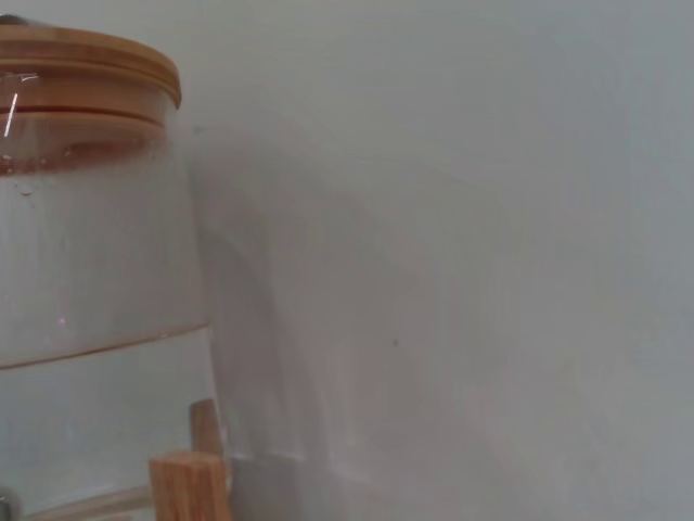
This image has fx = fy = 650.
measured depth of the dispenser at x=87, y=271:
28.0cm
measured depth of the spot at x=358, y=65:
37.5cm
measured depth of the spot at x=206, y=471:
25.7cm
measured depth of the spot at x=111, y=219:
28.9cm
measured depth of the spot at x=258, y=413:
41.0cm
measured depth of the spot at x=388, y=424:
38.4cm
